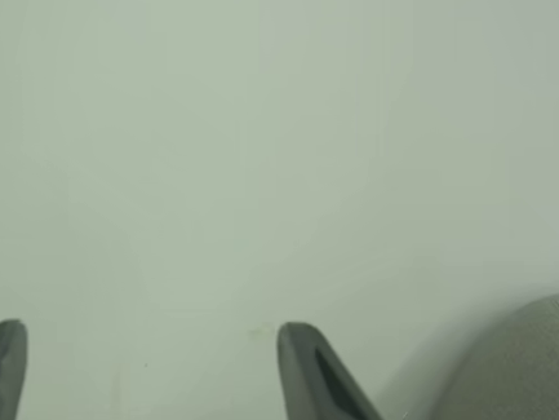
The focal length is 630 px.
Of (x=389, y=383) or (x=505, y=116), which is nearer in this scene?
(x=505, y=116)

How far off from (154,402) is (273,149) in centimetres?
33.1

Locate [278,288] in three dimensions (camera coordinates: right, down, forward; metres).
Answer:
(0.000, 0.087, 0.700)

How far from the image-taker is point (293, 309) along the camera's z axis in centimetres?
71.9

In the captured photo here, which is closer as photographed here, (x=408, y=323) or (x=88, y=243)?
(x=88, y=243)

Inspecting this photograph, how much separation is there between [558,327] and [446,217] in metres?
0.16

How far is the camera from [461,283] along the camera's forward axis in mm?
777

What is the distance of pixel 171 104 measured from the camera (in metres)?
0.57

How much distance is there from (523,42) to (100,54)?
391mm

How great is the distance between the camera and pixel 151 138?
0.58 metres

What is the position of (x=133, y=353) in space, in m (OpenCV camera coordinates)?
(-0.159, 0.159, 0.676)

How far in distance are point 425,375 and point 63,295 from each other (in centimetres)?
47.8

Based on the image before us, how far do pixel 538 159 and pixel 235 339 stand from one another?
0.37m

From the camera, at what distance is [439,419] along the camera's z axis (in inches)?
30.88

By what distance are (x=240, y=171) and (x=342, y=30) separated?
0.15m

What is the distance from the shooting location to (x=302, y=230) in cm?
67.5

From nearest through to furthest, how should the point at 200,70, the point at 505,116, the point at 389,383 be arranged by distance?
1. the point at 200,70
2. the point at 505,116
3. the point at 389,383

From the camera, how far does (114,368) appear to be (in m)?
0.68

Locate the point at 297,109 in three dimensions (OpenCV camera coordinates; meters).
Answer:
(0.015, -0.090, 0.613)

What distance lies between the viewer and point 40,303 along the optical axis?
608 millimetres

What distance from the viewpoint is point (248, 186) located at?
0.63m

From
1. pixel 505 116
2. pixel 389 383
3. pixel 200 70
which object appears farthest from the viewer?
pixel 389 383

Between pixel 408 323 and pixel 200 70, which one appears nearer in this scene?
pixel 200 70
